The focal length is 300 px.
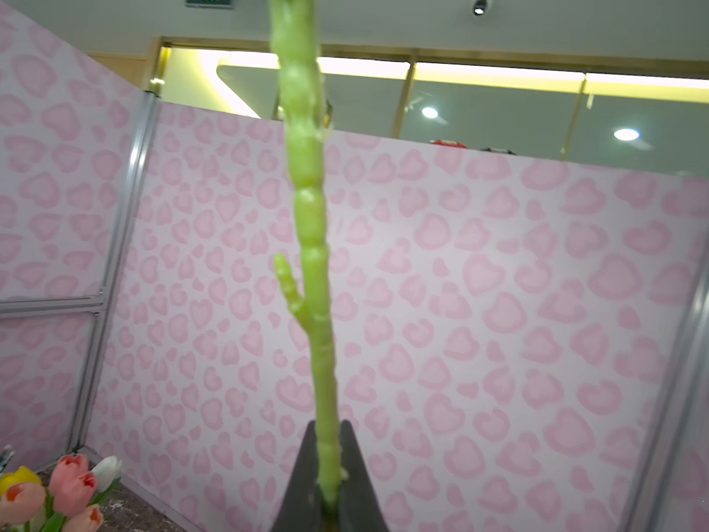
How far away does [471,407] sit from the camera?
0.584 meters

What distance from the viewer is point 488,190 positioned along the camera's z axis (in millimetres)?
597

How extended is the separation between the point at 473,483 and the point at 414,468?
0.348 feet

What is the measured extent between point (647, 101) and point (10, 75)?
8.678ft

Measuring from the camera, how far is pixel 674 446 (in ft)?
1.602

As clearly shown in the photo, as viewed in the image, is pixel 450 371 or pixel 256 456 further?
pixel 256 456

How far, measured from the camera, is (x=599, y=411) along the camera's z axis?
21.11 inches

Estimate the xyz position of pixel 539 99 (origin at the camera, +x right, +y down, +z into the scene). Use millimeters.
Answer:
(1083, -920, 1886)

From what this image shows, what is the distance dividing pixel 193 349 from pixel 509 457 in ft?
2.362

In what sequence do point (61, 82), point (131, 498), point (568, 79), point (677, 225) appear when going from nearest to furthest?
point (677, 225) < point (61, 82) < point (131, 498) < point (568, 79)

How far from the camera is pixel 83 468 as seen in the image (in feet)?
1.102

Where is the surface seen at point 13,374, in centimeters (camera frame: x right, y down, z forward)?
(-79.6, 23.6, 61.4)

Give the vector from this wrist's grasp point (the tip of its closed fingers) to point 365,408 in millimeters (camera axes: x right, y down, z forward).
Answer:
(28, 229, 533)

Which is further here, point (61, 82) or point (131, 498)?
point (131, 498)

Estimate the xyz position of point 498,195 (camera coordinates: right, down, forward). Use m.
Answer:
(0.268, -0.125, 0.593)

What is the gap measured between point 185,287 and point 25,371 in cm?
40.5

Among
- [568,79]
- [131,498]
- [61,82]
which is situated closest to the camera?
[61,82]

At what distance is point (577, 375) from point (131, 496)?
1007 millimetres

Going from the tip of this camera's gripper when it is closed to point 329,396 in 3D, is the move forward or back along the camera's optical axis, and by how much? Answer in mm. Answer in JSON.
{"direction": "back", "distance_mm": 37}

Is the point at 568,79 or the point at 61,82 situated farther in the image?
the point at 568,79

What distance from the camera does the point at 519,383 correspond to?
1.864 feet

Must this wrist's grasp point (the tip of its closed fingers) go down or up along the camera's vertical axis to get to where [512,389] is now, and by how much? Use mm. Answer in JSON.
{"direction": "down", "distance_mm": 158}

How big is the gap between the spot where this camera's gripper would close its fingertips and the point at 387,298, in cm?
54.4

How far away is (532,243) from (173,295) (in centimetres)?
82.5

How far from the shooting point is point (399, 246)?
633 millimetres

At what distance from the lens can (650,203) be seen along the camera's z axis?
0.534 metres

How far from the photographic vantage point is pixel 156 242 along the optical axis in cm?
76.0
